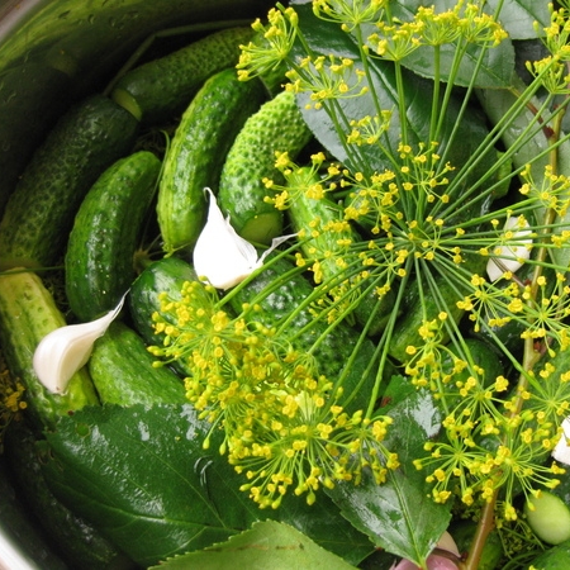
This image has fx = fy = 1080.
The camera sees the peeled garlic clove at [226, 251] at a depth of 445 millimeters.
As the crow flies, the peeled garlic clove at [226, 251] to the garlic clove at [69, 350] is 75 millimeters.
In camera coordinates, the garlic clove at [69, 350] has a depth of 441 millimeters.
The camera sees the dark green leaf at [540, 158] at a depth of 447 millimeters.
The range from the camera to point [259, 181] is 455 millimeters.
